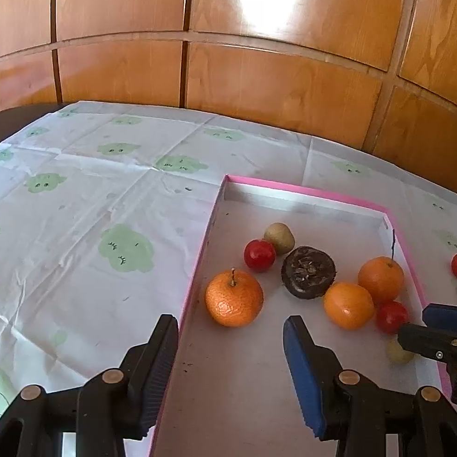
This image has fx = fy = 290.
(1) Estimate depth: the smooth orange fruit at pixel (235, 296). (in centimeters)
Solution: 17.6
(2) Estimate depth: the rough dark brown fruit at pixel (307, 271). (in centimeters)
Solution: 20.9
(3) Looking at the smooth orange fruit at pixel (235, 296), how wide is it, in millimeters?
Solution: 37
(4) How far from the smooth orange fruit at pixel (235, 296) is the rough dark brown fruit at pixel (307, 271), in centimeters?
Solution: 6.5
